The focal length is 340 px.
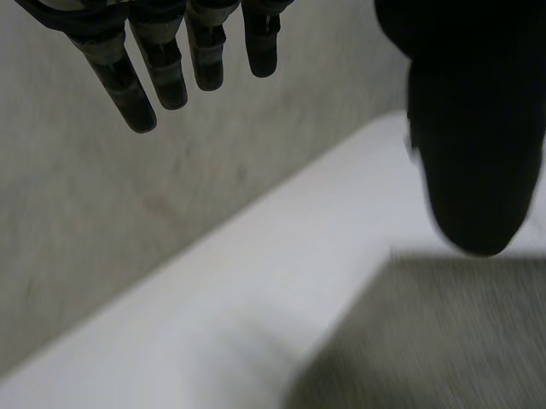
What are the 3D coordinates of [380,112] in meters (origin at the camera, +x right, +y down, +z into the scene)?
(0.295, -0.263, 0.927)

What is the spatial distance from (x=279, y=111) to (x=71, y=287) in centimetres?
53.5

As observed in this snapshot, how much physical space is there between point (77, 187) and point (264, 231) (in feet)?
1.05

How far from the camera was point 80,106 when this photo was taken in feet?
1.80

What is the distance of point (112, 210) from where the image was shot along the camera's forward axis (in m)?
0.59

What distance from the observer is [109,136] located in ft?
1.89

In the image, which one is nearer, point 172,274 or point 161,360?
point 161,360

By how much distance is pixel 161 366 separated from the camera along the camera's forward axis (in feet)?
1.24

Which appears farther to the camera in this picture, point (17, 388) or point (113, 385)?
point (17, 388)

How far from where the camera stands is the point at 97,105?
0.56 m

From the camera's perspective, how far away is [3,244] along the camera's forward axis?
509 millimetres

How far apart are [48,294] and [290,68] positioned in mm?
650

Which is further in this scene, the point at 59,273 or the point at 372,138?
the point at 372,138

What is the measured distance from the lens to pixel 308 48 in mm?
780

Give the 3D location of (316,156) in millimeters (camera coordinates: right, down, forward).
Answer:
(103, -125, 820)

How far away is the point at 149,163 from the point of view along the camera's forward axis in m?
0.61

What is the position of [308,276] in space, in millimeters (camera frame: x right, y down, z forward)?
(41, 82, 397)

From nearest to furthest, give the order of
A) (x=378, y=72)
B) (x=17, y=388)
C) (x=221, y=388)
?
(x=221, y=388), (x=17, y=388), (x=378, y=72)

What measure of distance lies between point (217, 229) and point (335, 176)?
261mm

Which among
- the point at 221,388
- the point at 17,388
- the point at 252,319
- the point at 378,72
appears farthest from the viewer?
the point at 378,72

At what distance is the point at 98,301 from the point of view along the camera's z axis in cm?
58.7

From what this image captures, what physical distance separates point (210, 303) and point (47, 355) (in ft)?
0.99

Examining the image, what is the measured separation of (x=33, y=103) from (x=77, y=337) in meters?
0.38
